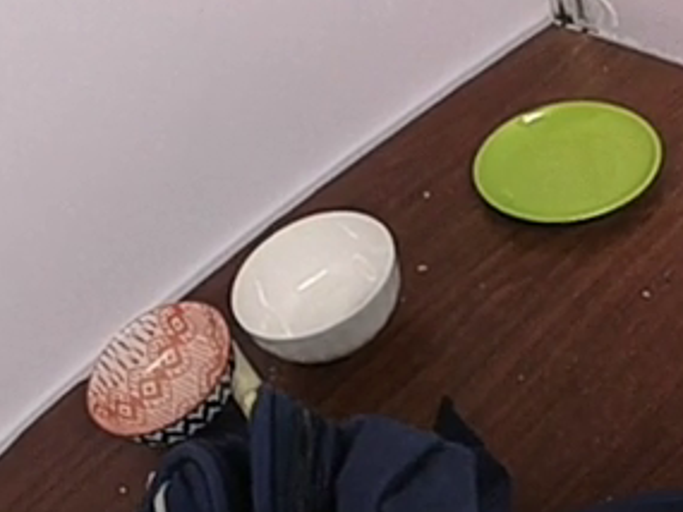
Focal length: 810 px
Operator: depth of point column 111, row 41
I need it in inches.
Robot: 24.0 inches.
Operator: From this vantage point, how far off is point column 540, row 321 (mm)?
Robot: 541 millimeters.
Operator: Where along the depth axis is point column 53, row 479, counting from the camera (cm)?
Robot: 60.1 centimeters.
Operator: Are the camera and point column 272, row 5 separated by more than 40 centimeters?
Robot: Yes.
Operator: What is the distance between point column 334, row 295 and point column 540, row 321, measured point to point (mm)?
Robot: 148 millimeters.
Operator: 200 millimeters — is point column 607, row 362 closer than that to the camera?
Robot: No.
